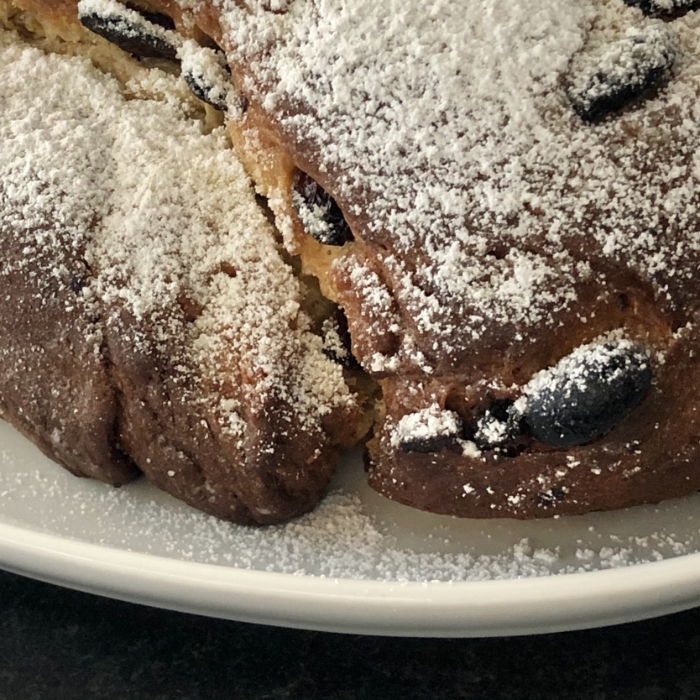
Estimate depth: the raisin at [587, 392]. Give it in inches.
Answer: Around 6.8 inches.
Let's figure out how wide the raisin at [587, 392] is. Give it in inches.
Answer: Close to 0.4 inches.
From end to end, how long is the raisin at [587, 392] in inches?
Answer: Around 0.6 inches, longest side.
